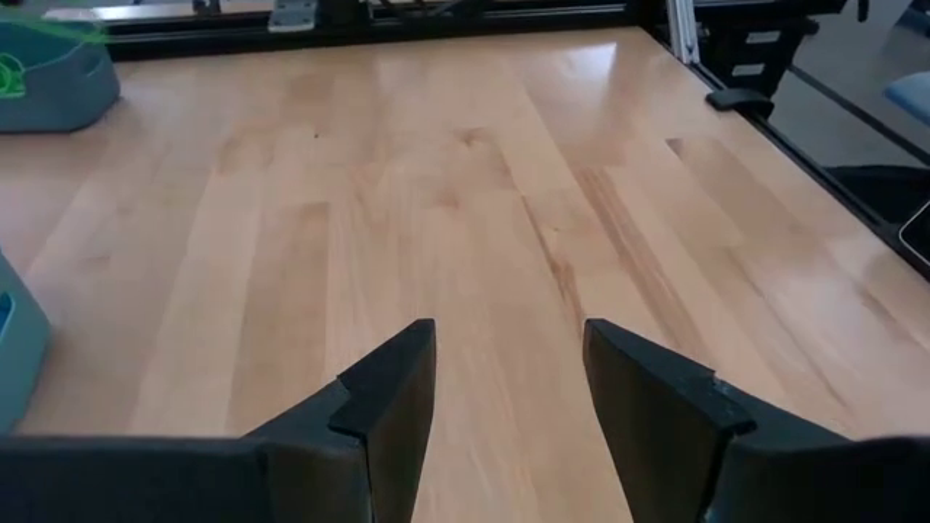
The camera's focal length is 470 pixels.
Question: Looking down the gripper's axis, how far ahead of the tips is the corner teal basket at (x=23, y=321)? Reply in plain English.
Answer: 0.114 m.

Question: Does reaching the corner teal basket at (x=23, y=321) mean moving the hand left or right? Reply in plain English.
Answer: I'd say left.

